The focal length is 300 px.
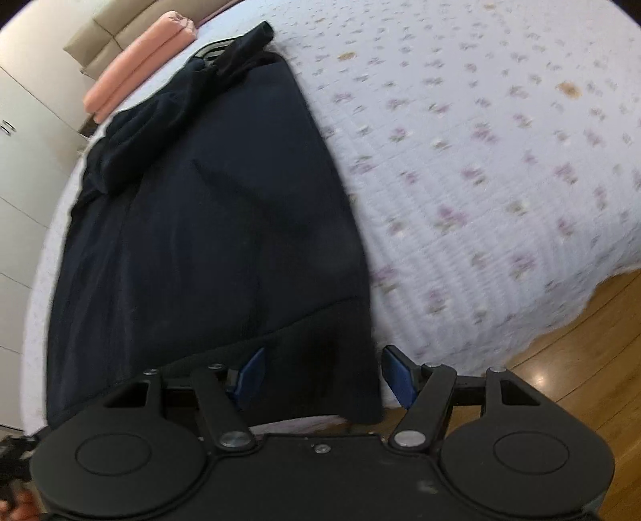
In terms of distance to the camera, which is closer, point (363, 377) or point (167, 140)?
point (363, 377)

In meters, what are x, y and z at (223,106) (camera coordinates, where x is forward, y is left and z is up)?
(0.322, 0.133, 0.225)

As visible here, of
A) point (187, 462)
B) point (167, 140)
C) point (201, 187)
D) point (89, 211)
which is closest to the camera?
point (187, 462)

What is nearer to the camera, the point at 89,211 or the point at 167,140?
the point at 167,140

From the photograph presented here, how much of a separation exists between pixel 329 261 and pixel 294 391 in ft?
0.257

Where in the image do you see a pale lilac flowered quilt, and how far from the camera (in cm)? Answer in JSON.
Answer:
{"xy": [480, 160], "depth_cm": 16.6}

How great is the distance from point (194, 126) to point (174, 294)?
0.256m

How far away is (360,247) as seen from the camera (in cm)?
17.4

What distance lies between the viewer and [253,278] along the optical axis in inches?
7.60

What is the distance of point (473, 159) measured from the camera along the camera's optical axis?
16.8cm

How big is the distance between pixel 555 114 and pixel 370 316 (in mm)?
214

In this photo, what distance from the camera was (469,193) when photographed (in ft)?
0.532

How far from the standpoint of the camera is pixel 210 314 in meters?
0.193

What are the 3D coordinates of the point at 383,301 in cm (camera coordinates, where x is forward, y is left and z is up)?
(16.6, -3.2, -1.2)

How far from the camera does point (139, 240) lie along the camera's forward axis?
0.883 ft

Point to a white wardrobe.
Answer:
[20, 160]

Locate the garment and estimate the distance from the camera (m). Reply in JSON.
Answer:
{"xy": [208, 224], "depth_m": 0.231}

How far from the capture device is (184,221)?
0.246m

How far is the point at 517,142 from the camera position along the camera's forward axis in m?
0.159

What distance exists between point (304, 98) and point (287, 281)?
0.196 meters
